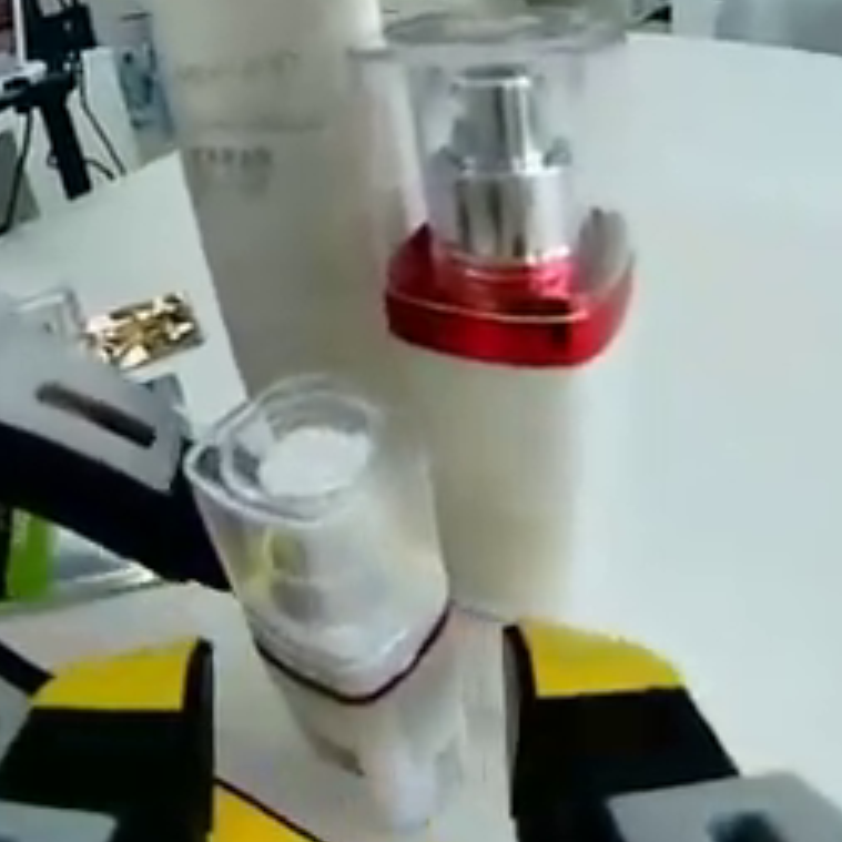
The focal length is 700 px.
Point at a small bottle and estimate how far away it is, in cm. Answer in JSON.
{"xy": [510, 287], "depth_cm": 10.2}
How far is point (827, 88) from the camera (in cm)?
61.0
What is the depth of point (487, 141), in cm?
9.9
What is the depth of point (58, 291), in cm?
37.7
